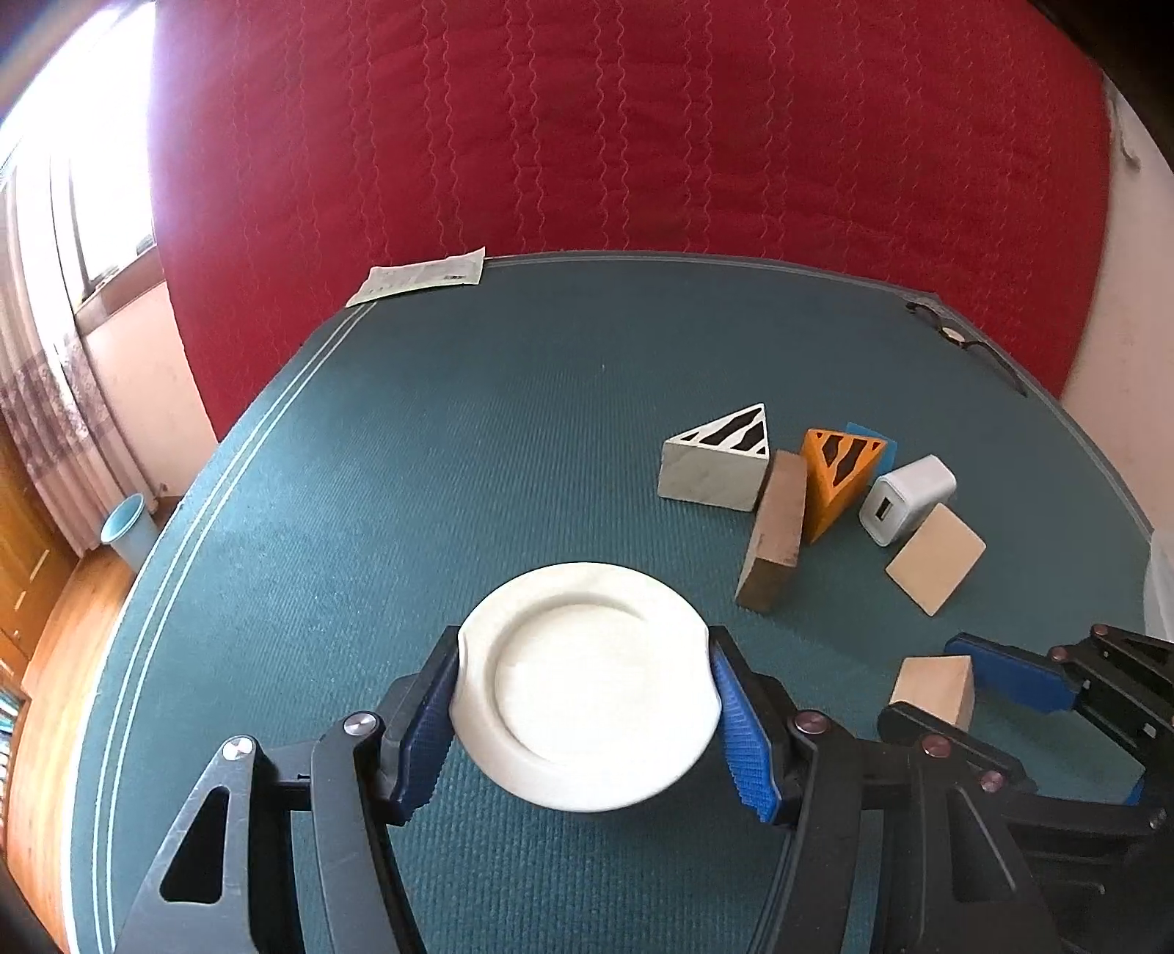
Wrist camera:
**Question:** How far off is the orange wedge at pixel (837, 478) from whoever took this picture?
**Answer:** 15.6cm

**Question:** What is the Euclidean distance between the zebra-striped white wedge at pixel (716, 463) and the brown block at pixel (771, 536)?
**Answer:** 4.2cm

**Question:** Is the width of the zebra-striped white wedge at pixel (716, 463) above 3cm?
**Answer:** yes

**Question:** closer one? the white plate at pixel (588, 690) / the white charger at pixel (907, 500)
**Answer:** the white plate

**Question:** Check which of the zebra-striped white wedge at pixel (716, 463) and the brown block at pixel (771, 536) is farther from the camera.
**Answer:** the zebra-striped white wedge

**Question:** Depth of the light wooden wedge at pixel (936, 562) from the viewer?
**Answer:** 14.7cm

